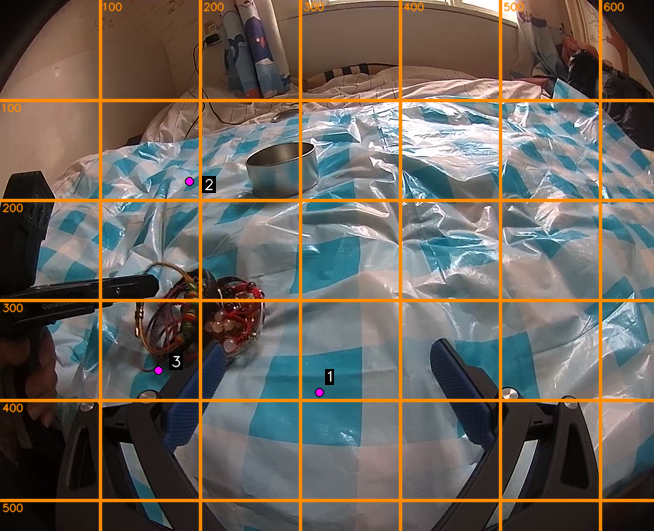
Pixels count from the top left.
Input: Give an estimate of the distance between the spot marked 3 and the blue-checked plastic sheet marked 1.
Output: 0.125 m
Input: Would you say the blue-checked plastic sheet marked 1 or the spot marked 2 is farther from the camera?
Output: The spot marked 2
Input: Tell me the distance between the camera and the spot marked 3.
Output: 0.145 m
